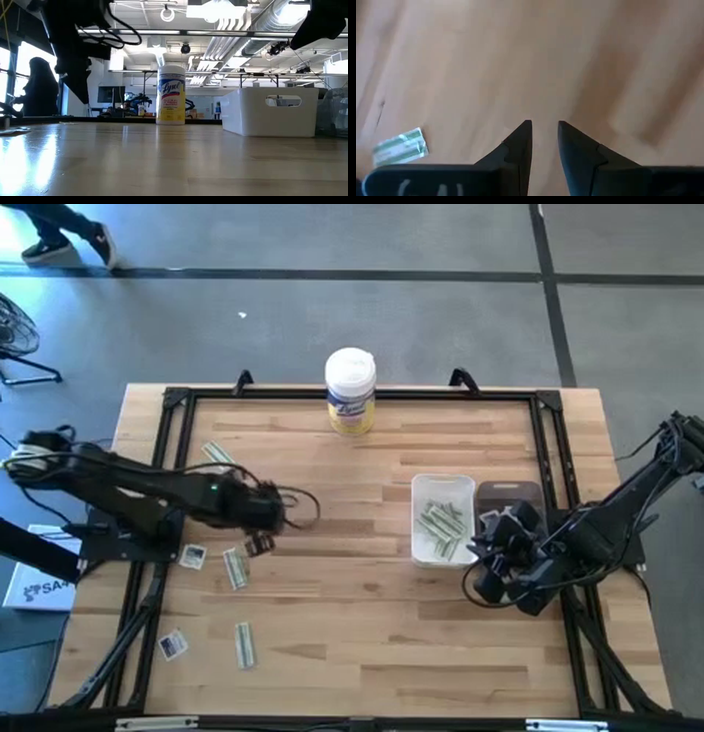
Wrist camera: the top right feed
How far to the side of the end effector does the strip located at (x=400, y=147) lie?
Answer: For the strip located at (x=400, y=147): 17.2cm to the left.
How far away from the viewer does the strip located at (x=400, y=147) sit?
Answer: 21.5cm, roughly.
